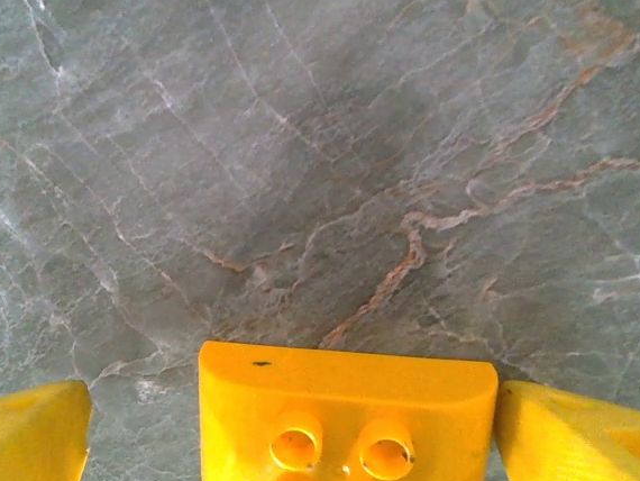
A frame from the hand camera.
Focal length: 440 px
<question>What's the distance between the gripper's fingertips and the yellow lego seen at [308, 429] (cm)?</question>
<answer>1.5 cm</answer>
